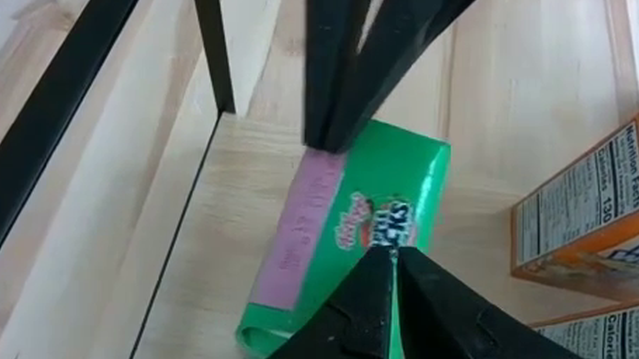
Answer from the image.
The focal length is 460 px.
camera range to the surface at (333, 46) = 11.3 cm.
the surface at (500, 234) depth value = 25.2 cm.
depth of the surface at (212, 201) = 24.4 cm.
